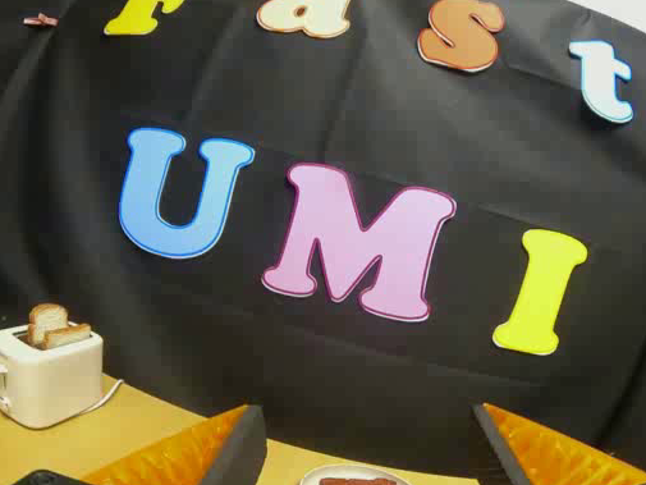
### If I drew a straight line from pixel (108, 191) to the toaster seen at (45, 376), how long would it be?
around 0.535 meters

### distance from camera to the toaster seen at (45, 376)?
around 0.524 meters

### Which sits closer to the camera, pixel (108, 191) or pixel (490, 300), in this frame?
pixel (490, 300)

